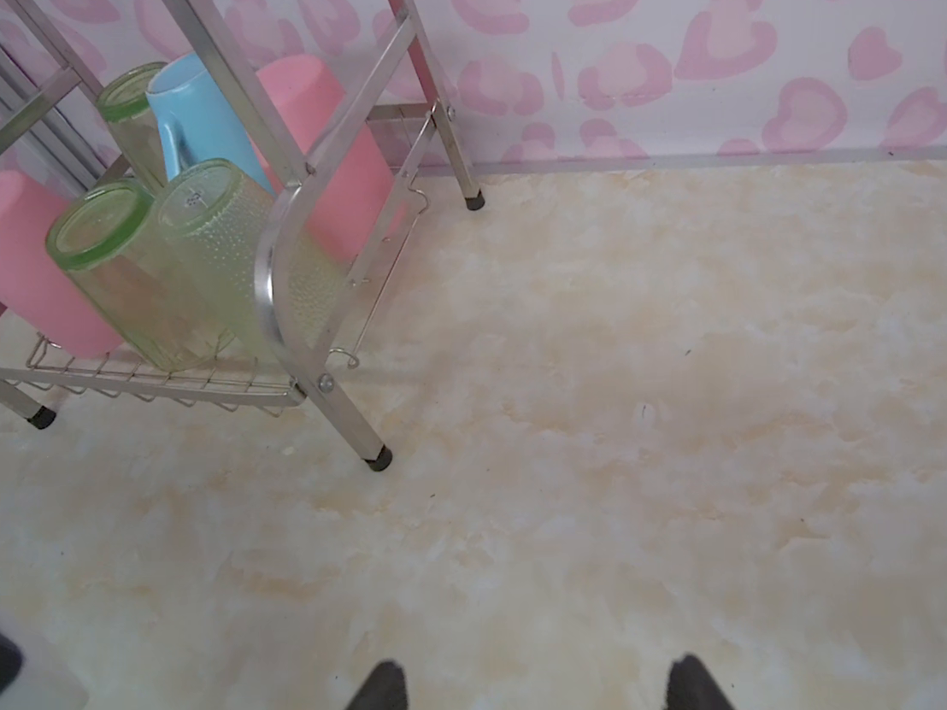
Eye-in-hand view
[request] False or true: from the camera, it is false that the light-blue mug at (x=201, y=133) is right of the pink cup at (x=1, y=215)?
[reply] False
[request] Would a coin placed midway between the light-blue mug at (x=201, y=133) and the pink cup at (x=1, y=215) be on the right of the pink cup at (x=1, y=215) in the photo?
[reply] Yes
